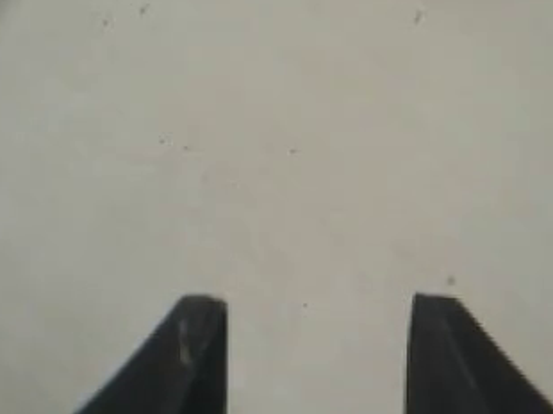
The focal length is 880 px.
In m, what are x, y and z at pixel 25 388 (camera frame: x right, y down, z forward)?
(-0.075, 0.054, 0.278)

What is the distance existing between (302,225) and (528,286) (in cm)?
9.3

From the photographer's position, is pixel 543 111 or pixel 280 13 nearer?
pixel 280 13

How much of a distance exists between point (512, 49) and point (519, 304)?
10.4 centimetres

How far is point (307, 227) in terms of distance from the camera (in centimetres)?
31.4

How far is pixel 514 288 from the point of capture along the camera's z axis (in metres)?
0.334

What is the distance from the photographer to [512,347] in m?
0.329

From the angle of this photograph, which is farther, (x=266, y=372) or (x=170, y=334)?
(x=266, y=372)

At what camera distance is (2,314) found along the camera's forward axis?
0.279m

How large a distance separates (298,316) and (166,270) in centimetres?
4.8

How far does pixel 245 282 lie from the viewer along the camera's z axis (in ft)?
0.995

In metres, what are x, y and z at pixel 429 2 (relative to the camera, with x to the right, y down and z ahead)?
(0.062, -0.083, 0.347)

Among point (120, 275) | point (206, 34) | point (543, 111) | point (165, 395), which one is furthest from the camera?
point (543, 111)

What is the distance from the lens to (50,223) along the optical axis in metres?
0.288

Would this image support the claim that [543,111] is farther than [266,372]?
Yes

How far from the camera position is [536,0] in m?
0.364

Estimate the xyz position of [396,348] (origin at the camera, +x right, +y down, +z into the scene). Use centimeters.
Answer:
(4.3, 5.0, 31.5)

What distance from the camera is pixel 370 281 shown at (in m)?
0.317

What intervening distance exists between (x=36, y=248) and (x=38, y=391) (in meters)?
0.043

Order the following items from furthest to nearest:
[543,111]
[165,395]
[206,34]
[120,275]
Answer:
1. [543,111]
2. [206,34]
3. [120,275]
4. [165,395]

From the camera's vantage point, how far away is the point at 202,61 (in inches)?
12.35

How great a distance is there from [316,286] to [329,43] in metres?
0.092

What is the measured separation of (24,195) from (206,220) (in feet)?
0.194
